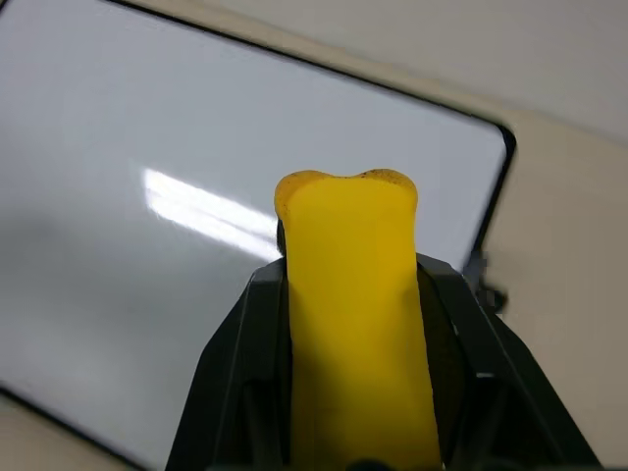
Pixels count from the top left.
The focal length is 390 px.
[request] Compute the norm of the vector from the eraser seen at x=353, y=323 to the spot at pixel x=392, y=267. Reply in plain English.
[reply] Roughly 1.5 cm.
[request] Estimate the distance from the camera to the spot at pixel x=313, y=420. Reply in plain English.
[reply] Close to 7.5 cm.
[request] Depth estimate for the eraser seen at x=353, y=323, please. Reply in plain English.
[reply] About 8.0 cm.
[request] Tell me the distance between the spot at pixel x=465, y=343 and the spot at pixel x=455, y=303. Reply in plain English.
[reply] Roughly 1.1 cm.
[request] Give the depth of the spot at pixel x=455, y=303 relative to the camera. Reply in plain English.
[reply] That's 7.6 cm.
